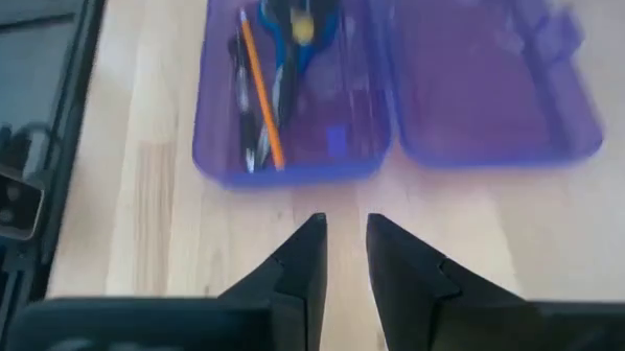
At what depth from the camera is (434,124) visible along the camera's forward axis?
260 millimetres

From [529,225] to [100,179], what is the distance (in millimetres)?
326

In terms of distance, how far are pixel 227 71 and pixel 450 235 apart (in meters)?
0.227

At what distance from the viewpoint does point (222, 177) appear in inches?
10.33

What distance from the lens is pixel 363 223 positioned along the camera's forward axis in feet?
0.784

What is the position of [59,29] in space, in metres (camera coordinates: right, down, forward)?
(-0.266, -0.153, 0.357)

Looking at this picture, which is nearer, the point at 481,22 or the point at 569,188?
the point at 569,188

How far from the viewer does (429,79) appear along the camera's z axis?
0.277 m

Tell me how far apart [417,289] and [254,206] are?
195mm

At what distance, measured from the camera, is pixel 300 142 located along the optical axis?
269mm

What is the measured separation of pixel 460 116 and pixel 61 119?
1.126ft

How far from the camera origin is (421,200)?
0.241m

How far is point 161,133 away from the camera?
0.290 m

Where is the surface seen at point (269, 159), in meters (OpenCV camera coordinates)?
(-0.033, -0.012, 0.263)

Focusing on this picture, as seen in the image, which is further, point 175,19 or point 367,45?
point 175,19

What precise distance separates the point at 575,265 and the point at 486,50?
0.178m

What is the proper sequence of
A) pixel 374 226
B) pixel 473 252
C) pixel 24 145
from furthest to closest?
pixel 24 145 > pixel 473 252 > pixel 374 226

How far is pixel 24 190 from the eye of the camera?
0.826 ft

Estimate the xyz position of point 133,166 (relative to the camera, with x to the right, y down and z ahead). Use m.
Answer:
(-0.147, -0.007, 0.280)

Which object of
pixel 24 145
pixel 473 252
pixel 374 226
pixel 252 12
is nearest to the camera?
pixel 374 226

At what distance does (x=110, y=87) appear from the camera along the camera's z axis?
0.318m

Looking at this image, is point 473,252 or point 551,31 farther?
point 551,31

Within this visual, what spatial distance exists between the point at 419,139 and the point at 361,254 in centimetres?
9.8
